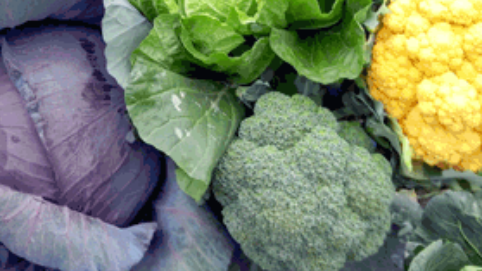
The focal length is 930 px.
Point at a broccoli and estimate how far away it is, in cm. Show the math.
Position in the image: (303, 190)
Opposite edges: (241, 123), (363, 258)
Apparent size = sqrt((363 - 241)^2 + (258 - 123)^2) = 182 px
True size: about 13.4 cm
Depth = focal length * true size / apparent size = 930 * 13.4 / 182 = 68.5 cm
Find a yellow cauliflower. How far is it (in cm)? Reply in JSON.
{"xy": [474, 61], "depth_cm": 70.2}
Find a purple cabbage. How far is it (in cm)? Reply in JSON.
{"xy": [50, 123], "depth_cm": 75.2}
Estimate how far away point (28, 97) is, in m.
0.753
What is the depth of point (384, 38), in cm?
71.2
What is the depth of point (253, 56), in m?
0.708
